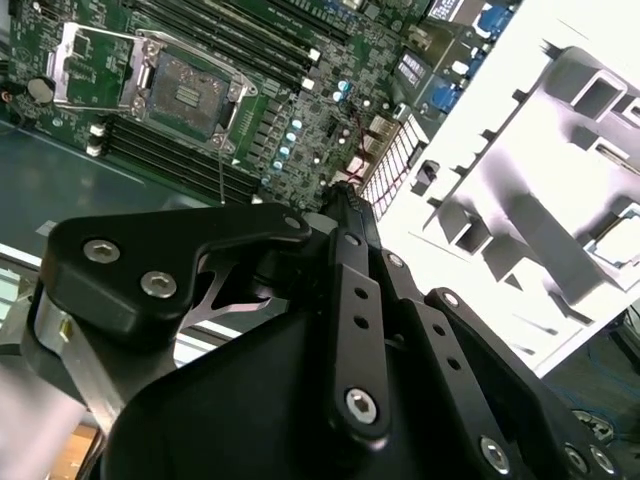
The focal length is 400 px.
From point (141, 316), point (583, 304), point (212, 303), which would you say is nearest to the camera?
point (141, 316)

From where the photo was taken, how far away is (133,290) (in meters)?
0.072

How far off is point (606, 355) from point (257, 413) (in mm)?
2071

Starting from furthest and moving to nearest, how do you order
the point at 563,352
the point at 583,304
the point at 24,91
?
1. the point at 563,352
2. the point at 24,91
3. the point at 583,304

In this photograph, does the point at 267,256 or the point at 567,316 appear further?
the point at 567,316

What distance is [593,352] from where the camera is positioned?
1.651 meters

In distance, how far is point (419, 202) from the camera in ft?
0.686

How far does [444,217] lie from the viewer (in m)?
0.395

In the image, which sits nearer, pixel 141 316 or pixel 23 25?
pixel 141 316

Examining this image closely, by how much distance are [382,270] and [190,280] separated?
63 millimetres

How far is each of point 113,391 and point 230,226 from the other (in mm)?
47

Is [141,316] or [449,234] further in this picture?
[449,234]

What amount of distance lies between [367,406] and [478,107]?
6.30 inches

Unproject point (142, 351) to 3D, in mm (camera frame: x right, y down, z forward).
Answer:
(-33, 22, 74)

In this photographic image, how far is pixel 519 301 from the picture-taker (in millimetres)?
459

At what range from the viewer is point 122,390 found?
0.218 ft

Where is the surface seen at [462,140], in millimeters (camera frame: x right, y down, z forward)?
(69, -47, 191)

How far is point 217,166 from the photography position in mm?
363

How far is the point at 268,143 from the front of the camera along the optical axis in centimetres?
35.0

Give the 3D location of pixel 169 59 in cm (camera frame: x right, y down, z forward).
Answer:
(-11.9, -14.2, 31.4)

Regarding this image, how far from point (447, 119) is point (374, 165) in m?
0.142

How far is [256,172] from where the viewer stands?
1.198 ft

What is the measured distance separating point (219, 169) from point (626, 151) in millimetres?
370
